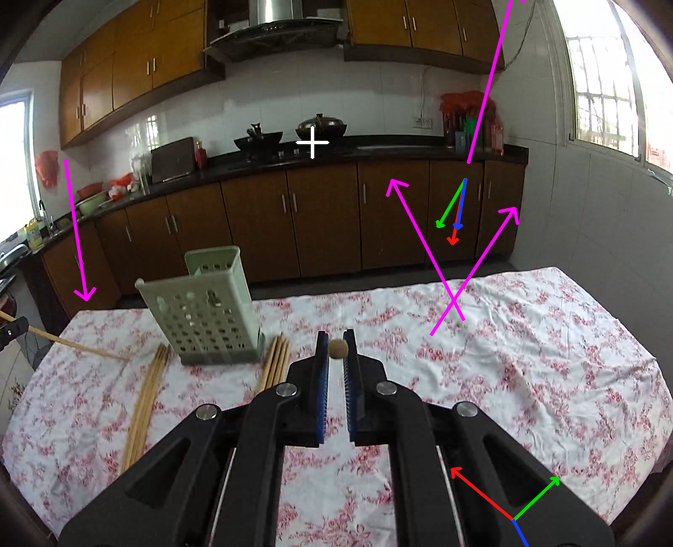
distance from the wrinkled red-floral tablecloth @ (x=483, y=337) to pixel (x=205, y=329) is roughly 0.36m
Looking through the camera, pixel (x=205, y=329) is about 0.28m away.
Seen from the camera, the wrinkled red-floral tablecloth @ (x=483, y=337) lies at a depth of 0.31m.
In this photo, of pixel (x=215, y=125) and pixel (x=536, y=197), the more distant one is pixel (x=215, y=125).
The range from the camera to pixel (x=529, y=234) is 1.36m.
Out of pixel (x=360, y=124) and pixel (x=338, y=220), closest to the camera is pixel (x=338, y=220).
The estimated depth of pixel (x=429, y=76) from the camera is 1.43m.
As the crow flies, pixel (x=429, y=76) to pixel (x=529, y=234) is 1.34m.
